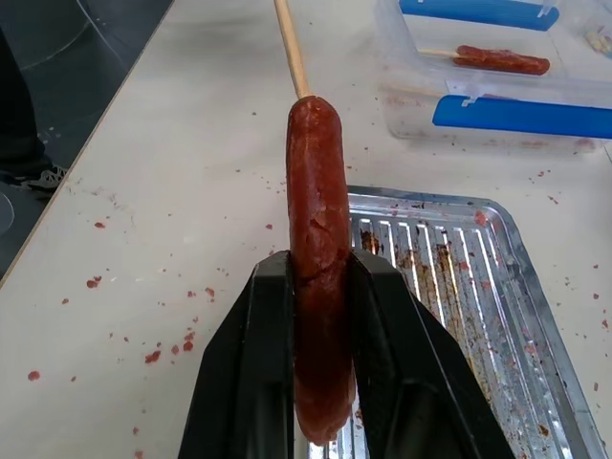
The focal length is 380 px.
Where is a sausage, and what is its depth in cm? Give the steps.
Pixel: (317, 196)
Opposite edges: (294, 271), (345, 269)
Size in pixels = √((345 − 294)² + (271 − 269)²) = 51 px
Actual size ≈ 1.2 cm
Distance = focal length × actual size / size in pixels = 380 × 1.2 / 51 = 8.9 cm
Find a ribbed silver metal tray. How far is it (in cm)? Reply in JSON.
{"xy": [455, 248], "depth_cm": 23.5}
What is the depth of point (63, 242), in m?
0.21
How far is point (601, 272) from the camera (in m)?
0.24
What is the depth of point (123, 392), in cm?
17.3
